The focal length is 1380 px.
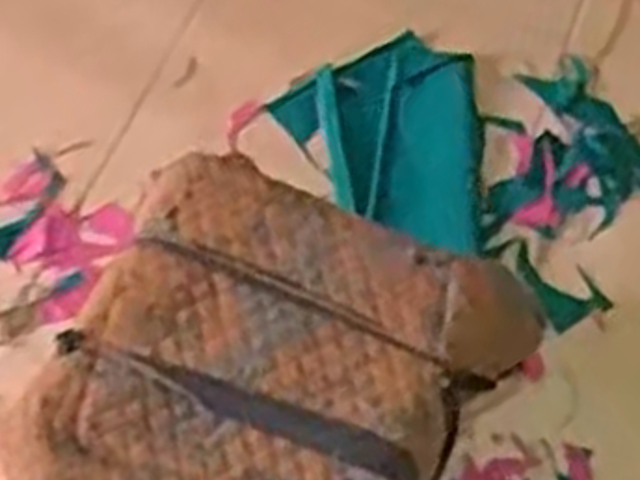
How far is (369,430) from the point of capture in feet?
3.111

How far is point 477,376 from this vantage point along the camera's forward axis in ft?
3.269

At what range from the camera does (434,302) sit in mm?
990

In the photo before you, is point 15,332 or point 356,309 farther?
point 15,332

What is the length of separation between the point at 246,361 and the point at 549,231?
454 millimetres

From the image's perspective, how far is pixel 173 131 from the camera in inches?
55.38

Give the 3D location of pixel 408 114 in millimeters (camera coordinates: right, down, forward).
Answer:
(90, -128, 1400)

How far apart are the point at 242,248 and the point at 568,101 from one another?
52.2 centimetres

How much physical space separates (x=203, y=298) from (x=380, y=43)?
52.2 cm

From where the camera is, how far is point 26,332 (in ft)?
4.262

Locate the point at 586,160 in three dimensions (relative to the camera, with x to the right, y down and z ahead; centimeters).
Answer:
(26.8, -7.9, 136.5)

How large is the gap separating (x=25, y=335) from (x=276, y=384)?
0.408 m

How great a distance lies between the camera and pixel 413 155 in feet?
4.533

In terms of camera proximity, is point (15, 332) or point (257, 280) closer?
point (257, 280)

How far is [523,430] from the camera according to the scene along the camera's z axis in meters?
1.239

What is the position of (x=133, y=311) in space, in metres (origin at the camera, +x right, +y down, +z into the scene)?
(-0.131, 0.050, 0.991)

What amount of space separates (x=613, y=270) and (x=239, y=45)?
456mm

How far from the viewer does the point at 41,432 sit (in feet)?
3.117

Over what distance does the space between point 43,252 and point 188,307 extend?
37.4 centimetres

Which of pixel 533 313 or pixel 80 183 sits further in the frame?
pixel 80 183

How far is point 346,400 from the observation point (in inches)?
37.72
